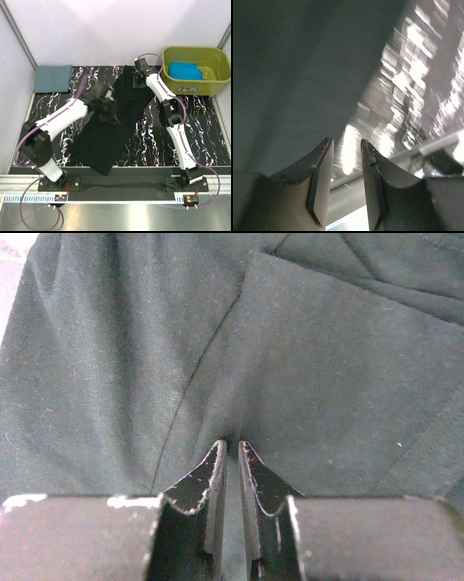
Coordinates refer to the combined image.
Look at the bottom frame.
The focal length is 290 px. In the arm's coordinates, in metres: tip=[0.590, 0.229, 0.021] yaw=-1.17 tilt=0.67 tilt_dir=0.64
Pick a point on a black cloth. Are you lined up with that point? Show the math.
Black cloth: pixel (326, 342)
Where the gripper would land if lowered straight down: (231, 447)
Offset right in the picture ≈ 0.045 m
Offset up in the picture ≈ 0.053 m
Picture right, in the arm's axes = (cos(yaw), sin(yaw)) = (cos(-1.17), sin(-1.17)) = (0.390, -0.921)
Picture up, in the arm's axes = (-sin(yaw), cos(yaw)) = (0.921, 0.390)
Move = offset right · picture right + offset up · picture up = 0.045 · (0.390, -0.921) + 0.053 · (0.921, 0.390) = (0.066, -0.021) m
Target = tip + move = (0.590, 0.229) + (0.066, -0.021) = (0.656, 0.208) m
Distance to move = √(0.066² + (-0.021)²) = 0.069 m
Lined up (within 0.02 m)? 0.069 ≥ 0.02, so no
